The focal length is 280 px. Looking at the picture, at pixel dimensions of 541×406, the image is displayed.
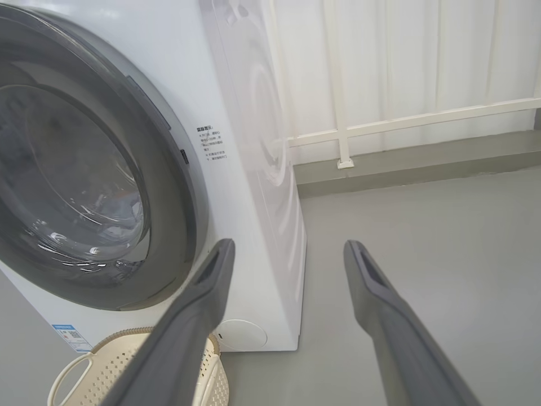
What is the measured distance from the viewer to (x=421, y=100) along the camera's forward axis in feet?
4.126

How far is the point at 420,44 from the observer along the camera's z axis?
1168 mm

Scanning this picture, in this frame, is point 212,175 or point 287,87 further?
point 287,87

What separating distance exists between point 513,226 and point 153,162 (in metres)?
1.020

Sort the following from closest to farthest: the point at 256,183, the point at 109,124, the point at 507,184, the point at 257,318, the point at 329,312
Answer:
the point at 109,124
the point at 256,183
the point at 257,318
the point at 329,312
the point at 507,184

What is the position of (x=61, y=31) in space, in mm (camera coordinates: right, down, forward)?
(-227, -187, 309)

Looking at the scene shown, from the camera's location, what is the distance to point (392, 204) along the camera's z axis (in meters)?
1.100

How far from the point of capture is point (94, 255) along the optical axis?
52.6 centimetres

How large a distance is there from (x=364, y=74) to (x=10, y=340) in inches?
65.73

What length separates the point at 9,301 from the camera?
1060mm

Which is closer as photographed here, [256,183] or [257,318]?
[256,183]

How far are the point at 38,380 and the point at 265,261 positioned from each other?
743 mm

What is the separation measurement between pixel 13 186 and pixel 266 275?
0.496 m

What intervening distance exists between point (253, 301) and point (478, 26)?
1.387m

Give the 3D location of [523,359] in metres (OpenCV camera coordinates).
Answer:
(0.489, 0.300, 0.475)

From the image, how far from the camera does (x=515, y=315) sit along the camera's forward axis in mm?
560

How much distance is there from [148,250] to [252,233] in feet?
0.569

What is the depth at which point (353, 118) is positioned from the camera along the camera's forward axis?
1.340 m

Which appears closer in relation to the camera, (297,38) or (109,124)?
(109,124)

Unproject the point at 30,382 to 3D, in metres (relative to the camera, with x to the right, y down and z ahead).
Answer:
(-0.641, 0.477, 0.684)

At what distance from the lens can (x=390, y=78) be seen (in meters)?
1.216

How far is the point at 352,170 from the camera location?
131.0 cm

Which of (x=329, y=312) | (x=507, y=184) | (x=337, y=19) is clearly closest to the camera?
(x=329, y=312)
